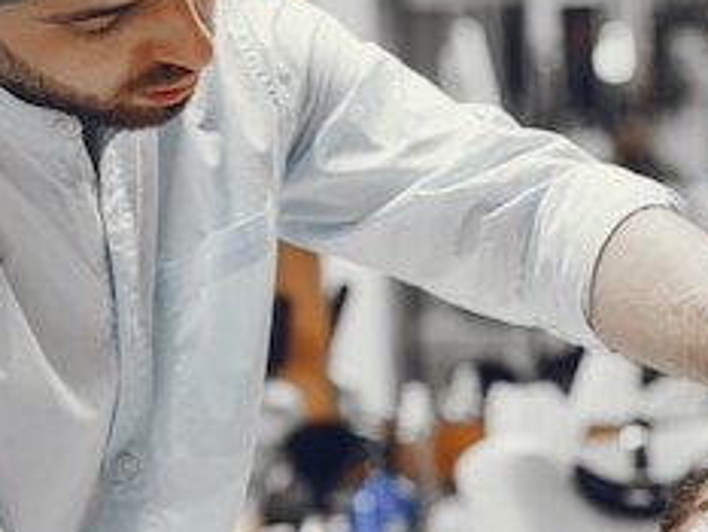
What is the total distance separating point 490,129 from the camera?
5.33ft

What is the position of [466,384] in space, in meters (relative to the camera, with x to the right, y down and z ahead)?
(0.18, 0.19, 3.03)

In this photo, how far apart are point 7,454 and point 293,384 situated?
1640mm

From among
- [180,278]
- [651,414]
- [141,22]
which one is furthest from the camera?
[651,414]

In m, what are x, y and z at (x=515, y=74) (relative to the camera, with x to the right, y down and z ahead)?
(0.25, -0.30, 3.09)

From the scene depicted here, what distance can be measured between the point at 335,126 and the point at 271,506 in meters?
1.32

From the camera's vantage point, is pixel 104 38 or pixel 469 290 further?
pixel 469 290

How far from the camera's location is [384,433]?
2982mm

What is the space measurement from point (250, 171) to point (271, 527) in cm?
137

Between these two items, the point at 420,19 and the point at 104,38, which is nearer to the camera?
the point at 104,38

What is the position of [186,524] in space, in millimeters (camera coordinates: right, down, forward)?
(-124, 192, 1433)

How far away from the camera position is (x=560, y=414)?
2913 millimetres

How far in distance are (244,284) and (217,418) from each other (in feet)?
0.35

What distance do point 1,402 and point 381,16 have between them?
5.89 feet

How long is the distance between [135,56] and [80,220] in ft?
0.60

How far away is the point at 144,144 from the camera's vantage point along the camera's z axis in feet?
4.92

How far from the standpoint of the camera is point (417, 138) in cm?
162

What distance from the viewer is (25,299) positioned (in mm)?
1406

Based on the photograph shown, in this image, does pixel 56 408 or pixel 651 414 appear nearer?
pixel 56 408

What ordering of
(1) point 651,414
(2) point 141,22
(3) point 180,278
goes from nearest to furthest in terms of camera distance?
(2) point 141,22 < (3) point 180,278 < (1) point 651,414

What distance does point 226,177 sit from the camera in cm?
153

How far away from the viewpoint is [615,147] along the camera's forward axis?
3.12m

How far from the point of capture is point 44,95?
134cm
